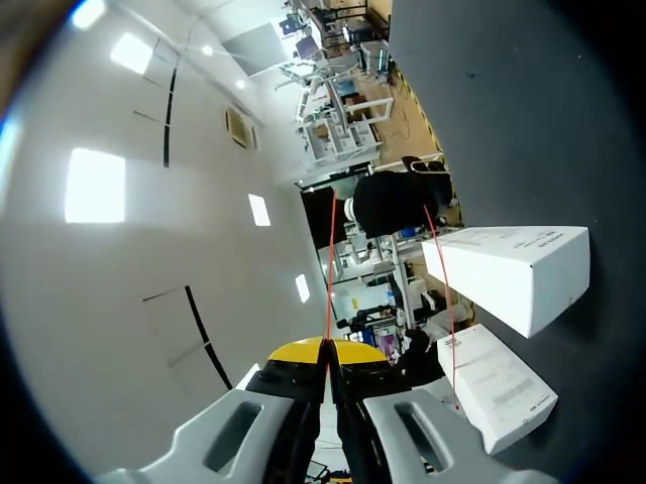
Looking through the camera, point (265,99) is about four hundred forty centimetres away.
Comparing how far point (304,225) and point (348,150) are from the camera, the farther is point (304,225).
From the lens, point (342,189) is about five hundred ninety-eight centimetres away.
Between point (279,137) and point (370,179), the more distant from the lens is point (279,137).
